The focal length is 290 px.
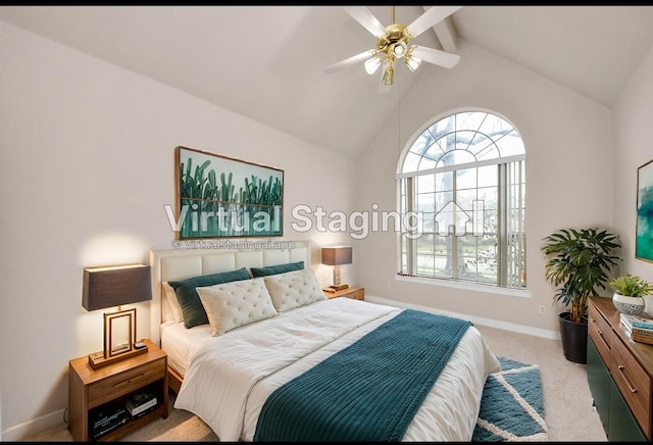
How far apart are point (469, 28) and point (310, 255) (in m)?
3.42

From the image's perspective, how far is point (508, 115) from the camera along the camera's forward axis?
3.69 metres

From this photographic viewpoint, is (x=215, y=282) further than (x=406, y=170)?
No

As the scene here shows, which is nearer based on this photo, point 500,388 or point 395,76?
point 500,388

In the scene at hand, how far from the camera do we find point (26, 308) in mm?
1902

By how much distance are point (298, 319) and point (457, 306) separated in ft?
8.58

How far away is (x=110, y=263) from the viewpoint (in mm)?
2256

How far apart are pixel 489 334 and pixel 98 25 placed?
15.6ft

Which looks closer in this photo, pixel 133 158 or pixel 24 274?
pixel 24 274

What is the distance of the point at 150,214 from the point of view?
2.50 metres

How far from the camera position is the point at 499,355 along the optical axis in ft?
9.84

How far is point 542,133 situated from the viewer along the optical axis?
3477mm

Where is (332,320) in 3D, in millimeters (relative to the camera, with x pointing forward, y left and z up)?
(2512, -48, -843)

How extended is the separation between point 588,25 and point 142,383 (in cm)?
419

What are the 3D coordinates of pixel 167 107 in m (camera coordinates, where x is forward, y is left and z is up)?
(2.61, 1.41, 1.02)

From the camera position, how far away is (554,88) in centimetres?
338

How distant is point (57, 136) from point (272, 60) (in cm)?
186

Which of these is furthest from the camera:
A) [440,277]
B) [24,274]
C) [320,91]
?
[440,277]

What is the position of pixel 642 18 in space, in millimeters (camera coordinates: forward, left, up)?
(1964, -2114, 1363)

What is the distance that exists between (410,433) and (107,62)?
3.11m

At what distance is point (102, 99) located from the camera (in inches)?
87.8

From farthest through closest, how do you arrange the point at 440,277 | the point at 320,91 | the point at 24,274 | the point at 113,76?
the point at 440,277 → the point at 320,91 → the point at 113,76 → the point at 24,274

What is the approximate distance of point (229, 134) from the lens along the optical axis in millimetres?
3090
